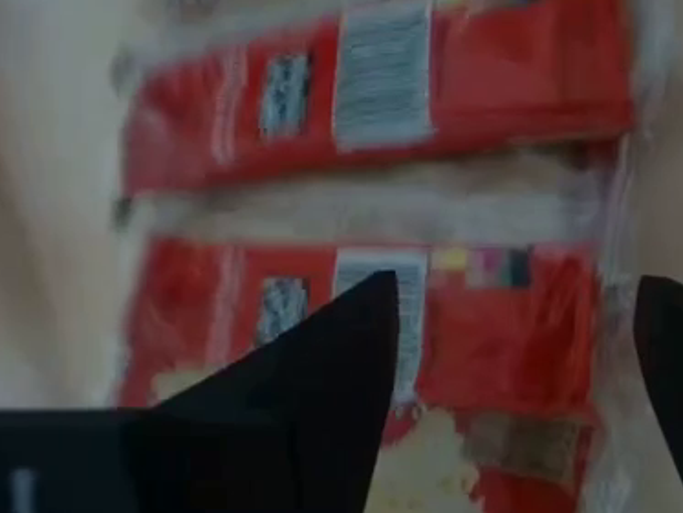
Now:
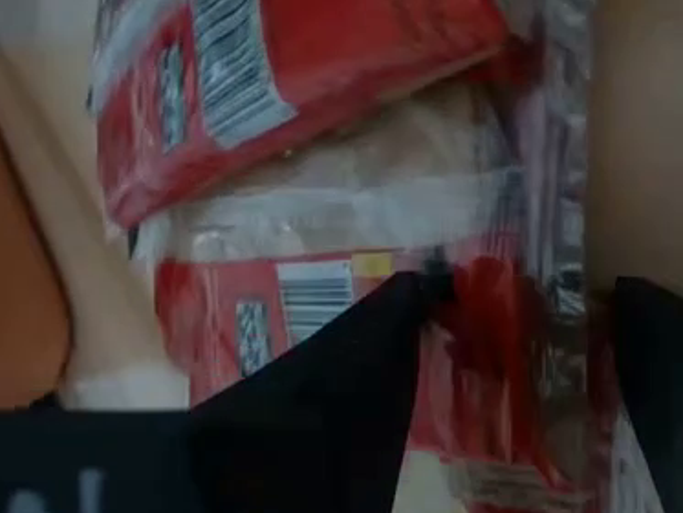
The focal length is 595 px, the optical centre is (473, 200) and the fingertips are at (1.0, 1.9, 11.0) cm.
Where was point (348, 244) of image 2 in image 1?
[434, 238]
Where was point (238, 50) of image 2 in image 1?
[393, 78]
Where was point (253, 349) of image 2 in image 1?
[278, 323]
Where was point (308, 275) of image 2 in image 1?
[374, 260]
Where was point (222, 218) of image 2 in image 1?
[275, 206]
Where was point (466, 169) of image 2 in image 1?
[566, 197]
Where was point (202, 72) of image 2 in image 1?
[340, 85]
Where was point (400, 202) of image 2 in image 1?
[498, 212]
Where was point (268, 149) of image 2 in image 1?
[382, 158]
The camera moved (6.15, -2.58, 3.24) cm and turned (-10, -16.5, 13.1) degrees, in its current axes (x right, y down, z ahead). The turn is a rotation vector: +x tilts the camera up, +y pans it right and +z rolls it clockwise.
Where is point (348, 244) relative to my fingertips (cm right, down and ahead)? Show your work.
Match in image 1: (434, 238)
Lens distortion: small
Corrected for the turn = (434, 238) rotated by (10, 16.5, -13.1) degrees = (605, 122)
Disparity in x = 605 - 348 = 257 px
Pixels from centre = 605 - 473 = 132 px
Depth = (focal length · move right - pixels from centre · move ahead) / disparity = (595 · 6.15 - 132 · 3.24) / 257 = (3659.25 - 427.68) / 257 = 3231.57 / 257 = 12.6 cm
Right of the camera = (x - centre x) · depth / focal length = (348 - 473) · 12.6 / 595 = -2.6 cm
Down from the camera = (y - centre y) · depth / focal length = (244 - 200) · 12.6 / 595 = 0.9 cm
From the fingertips = (right, down, depth) - fingertips = (-2.6, 0.9, 12.6) - (1.0, 1.9, 11.0) = (-3.6, -1.0, 1.6) cm
Would closing now pinch that exact spot? no
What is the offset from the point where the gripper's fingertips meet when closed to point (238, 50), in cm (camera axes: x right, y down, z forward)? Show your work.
Match in image 1: (393, 78)
Lens distortion: small
Corrected for the turn = (393, 78) rotated by (10, 16.5, -13.1) degrees = (525, -32)
Disparity in x = 525 - 238 = 287 px
Pixels from centre = 525 - 473 = 52 px
Depth = (focal length · move right - pixels from centre · move ahead) / disparity = (595 · 6.15 - 52 · 3.24) / 287 = (3659.25 - 168.48) / 287 = 3490.77 / 287 = 12.2 cm
Right of the camera = (x - centre x) · depth / focal length = (238 - 473) · 12.2 / 595 = -4.8 cm
Down from the camera = (y - centre y) · depth / focal length = (50 - 200) · 12.2 / 595 = -3.1 cm
From the fingertips = (right, down, depth) - fingertips = (-4.8, -3.1, 12.2) - (1.0, 1.9, 11.0) = (-5.8, -5.0, 1.2) cm
Would closing now pinch that exact spot? no
